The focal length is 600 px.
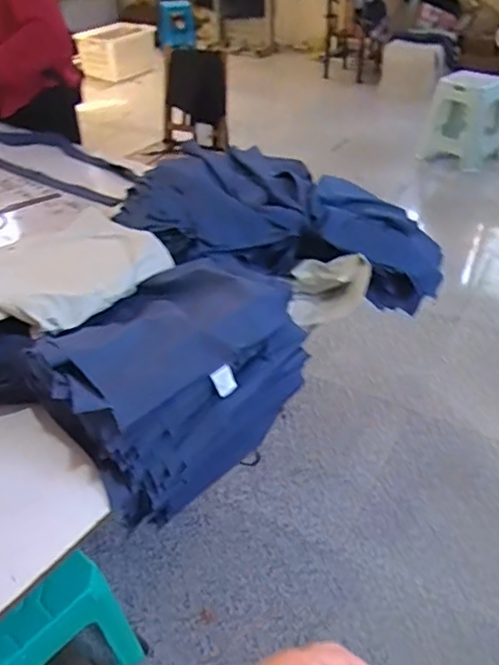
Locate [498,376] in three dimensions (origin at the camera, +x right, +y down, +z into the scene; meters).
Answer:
(0.877, 0.156, 2.120)

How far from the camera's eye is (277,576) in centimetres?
158.7

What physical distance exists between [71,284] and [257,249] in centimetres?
36.3

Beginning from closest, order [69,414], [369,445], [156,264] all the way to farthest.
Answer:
1. [69,414]
2. [156,264]
3. [369,445]

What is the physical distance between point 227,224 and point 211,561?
3.087 ft

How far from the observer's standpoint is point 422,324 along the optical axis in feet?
7.71

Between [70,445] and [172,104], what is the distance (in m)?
2.23

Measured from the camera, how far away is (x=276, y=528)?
1.70m

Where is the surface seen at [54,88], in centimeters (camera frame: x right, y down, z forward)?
(-58.5, -73.2, 181.7)

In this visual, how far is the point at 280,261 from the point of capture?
123.4cm

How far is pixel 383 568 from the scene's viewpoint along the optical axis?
5.217ft

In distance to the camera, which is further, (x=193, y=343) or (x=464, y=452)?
(x=464, y=452)

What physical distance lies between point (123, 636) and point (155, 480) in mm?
470

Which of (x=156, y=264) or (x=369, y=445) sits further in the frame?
(x=369, y=445)

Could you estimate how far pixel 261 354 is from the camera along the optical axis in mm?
948

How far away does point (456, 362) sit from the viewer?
2.19 m

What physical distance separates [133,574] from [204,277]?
0.92 meters

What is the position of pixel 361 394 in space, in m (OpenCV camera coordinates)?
(0.389, 0.215, 2.101)

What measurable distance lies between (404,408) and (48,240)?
4.351 feet

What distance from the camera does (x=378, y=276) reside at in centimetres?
125.8

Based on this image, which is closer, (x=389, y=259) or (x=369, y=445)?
(x=389, y=259)

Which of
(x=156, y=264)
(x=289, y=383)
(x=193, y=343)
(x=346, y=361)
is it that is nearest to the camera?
(x=193, y=343)

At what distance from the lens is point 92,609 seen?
107.3cm
